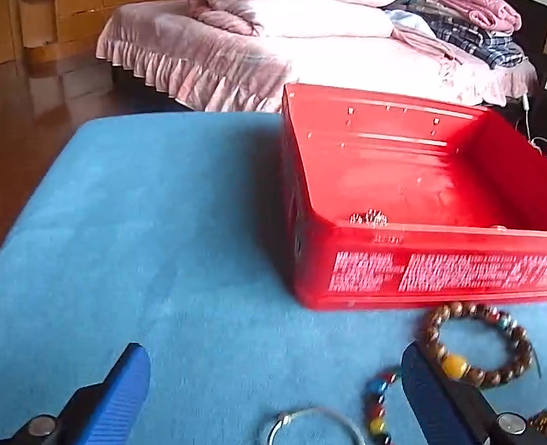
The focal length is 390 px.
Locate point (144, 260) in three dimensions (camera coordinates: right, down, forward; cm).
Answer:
(-8.9, 2.6, 25.7)

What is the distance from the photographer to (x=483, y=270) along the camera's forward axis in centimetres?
21.9

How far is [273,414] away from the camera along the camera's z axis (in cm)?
17.8

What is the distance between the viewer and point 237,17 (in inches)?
43.14

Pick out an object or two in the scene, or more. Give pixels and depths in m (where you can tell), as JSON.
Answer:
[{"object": "blue carpeted tabletop", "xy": [161, 255], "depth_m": 0.263}, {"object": "brown wooden bead bracelet", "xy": [477, 343]}, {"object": "silvery chain", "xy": [369, 218]}]

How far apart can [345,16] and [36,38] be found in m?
2.874

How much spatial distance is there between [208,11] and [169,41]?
23.1cm

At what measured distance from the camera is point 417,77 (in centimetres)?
118.3

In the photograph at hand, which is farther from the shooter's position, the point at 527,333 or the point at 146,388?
the point at 527,333

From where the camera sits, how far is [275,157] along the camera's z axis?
14.98 inches

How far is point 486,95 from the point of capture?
1.524 metres

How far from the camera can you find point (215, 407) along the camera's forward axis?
179 millimetres

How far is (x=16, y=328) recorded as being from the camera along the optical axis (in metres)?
0.198

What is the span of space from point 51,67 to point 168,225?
10.438 feet

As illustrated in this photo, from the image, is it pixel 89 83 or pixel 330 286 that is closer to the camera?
pixel 330 286

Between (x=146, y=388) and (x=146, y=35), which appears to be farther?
(x=146, y=35)

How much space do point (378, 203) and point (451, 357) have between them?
0.164 metres

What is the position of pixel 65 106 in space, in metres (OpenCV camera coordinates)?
(-1.176, -0.673, 1.901)
